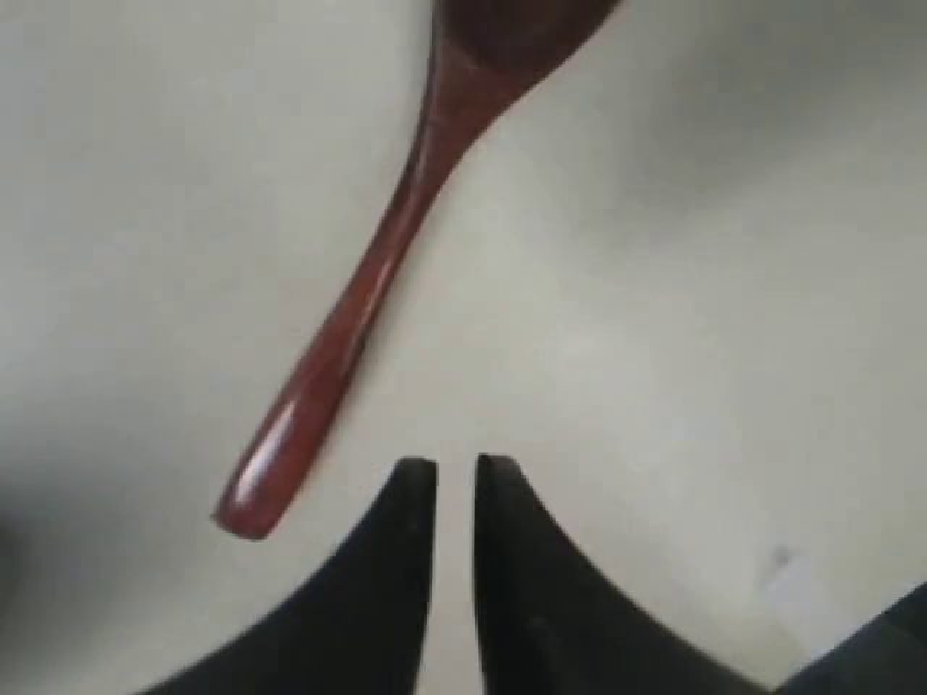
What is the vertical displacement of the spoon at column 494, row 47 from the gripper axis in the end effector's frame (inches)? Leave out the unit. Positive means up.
2.9
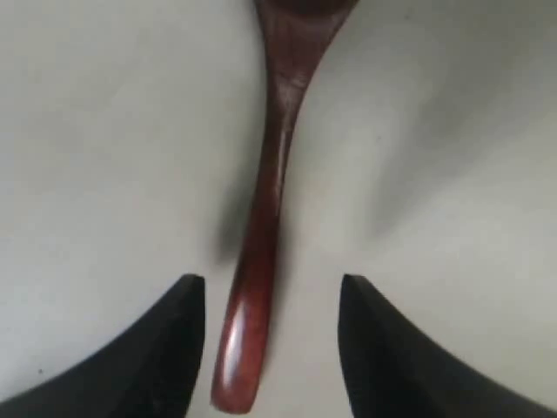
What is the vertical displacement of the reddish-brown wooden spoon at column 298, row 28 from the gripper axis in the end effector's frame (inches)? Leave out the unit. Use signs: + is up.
2.8
